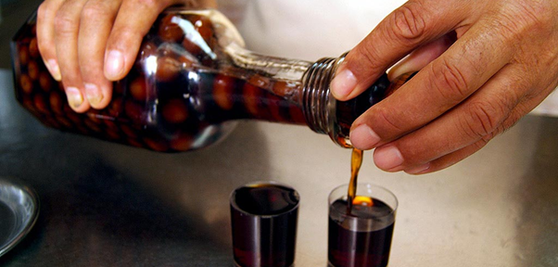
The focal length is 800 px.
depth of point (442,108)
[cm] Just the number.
43.6
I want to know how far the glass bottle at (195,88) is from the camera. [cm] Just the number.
54.3
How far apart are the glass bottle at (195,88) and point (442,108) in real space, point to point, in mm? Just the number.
182
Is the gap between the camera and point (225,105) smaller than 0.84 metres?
Yes.
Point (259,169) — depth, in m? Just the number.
0.654
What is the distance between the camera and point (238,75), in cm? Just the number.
53.1
